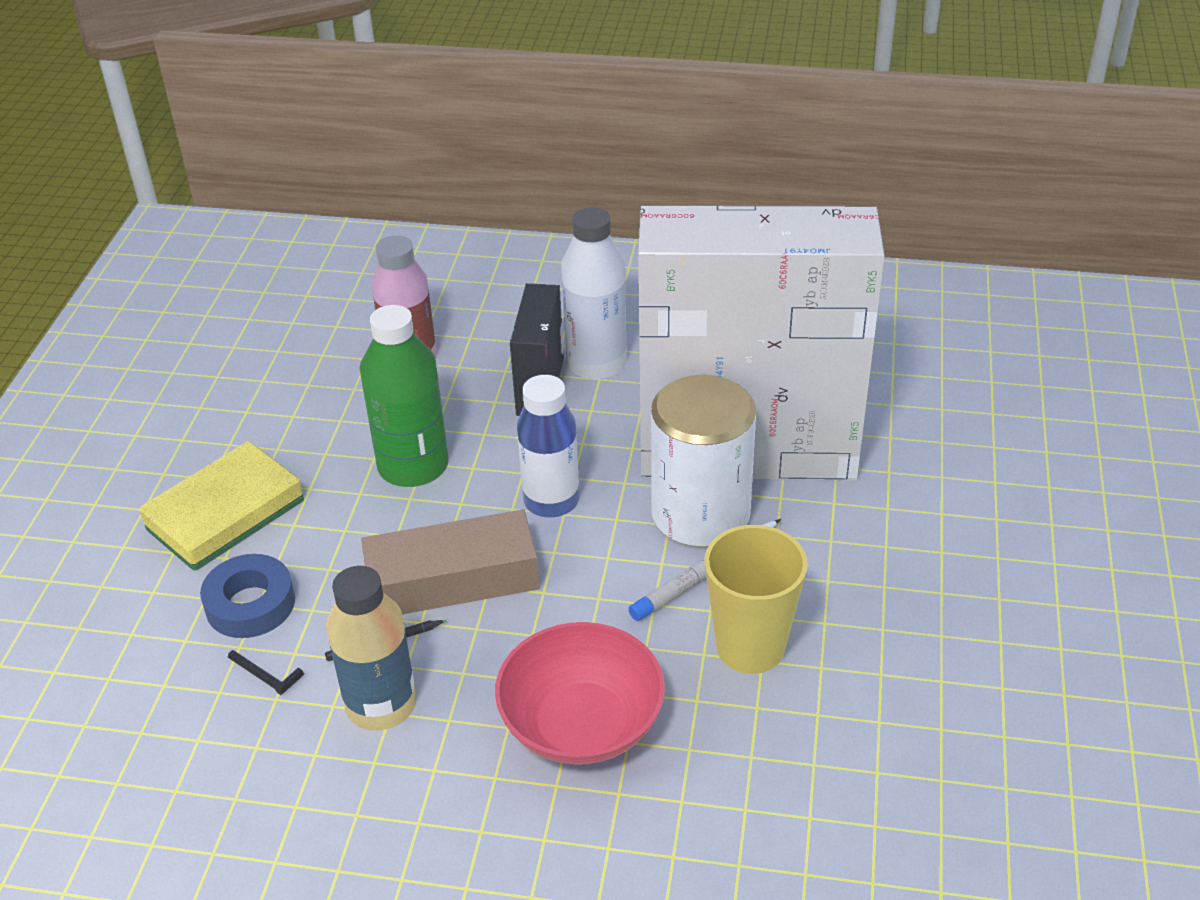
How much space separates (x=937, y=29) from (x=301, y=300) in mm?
2138

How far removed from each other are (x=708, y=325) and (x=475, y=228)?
1.406 feet

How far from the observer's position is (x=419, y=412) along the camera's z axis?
1.113 metres

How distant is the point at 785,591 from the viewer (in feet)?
3.129

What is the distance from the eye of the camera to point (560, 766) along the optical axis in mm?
964

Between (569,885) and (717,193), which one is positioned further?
(717,193)

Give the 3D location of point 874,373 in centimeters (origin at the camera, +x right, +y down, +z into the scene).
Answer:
(22.8, -6.4, 124.5)

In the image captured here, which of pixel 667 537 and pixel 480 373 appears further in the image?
pixel 480 373

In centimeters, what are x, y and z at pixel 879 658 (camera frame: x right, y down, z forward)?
(19.1, 14.2, 102.2)

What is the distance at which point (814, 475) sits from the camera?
1.149 m

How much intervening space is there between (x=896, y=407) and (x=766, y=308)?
0.220m

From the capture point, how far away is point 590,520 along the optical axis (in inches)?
44.38

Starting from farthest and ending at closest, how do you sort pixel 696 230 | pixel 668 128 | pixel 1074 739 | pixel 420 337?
1. pixel 668 128
2. pixel 420 337
3. pixel 696 230
4. pixel 1074 739

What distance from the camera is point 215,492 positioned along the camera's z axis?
1.126m

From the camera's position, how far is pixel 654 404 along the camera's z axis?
3.471 feet

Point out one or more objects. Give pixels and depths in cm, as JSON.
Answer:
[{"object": "bottle", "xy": [594, 297], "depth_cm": 119.2}]

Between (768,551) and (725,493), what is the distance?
0.075 m

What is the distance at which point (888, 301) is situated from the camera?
1.316m
